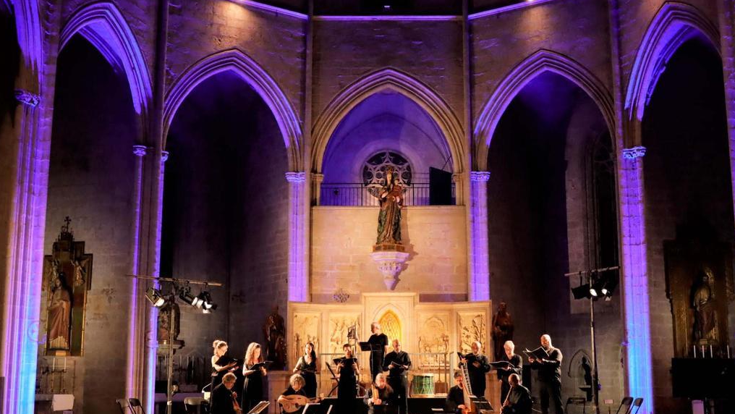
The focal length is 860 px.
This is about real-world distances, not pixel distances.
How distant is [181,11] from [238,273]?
22.7 ft

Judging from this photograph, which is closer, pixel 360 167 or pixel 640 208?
pixel 640 208

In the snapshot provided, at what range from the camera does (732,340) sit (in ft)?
58.8

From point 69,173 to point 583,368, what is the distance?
511 inches

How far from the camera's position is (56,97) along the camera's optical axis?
19.9 m

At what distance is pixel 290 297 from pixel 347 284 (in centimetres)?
138

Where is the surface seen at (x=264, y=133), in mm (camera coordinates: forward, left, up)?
(22516, 2699, 1923)

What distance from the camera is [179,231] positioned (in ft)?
73.0

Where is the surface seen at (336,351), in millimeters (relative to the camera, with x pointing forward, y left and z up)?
(18951, 681, -3199)

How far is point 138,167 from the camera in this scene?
1825 cm

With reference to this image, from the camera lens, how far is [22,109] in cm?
1389

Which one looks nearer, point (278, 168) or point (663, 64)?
point (663, 64)

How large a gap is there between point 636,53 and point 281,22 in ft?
27.7

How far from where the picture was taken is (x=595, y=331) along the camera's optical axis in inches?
816

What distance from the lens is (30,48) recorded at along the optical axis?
46.3ft

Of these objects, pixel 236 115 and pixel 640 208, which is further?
pixel 236 115

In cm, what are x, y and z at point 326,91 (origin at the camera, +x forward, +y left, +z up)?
(2110, 100, 284)

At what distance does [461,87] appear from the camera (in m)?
21.0

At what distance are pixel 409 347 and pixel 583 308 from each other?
4.94m

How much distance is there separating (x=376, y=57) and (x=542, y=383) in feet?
31.1

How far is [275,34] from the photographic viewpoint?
20835mm
